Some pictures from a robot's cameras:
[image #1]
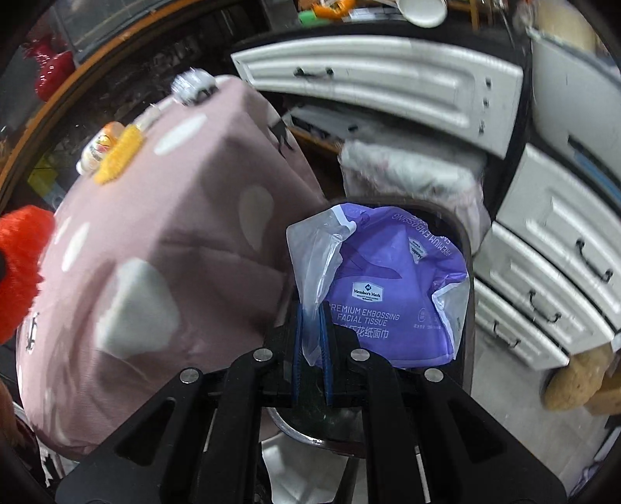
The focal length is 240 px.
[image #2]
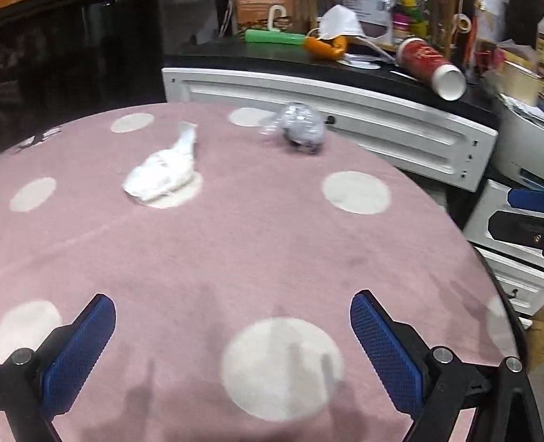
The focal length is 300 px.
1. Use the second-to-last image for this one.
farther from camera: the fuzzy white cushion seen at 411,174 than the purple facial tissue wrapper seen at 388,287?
yep
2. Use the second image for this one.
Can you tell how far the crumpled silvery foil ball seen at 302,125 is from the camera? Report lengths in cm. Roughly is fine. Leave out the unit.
31
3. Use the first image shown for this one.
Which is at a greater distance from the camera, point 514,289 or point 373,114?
point 373,114
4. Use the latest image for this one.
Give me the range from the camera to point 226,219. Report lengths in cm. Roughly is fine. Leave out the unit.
25
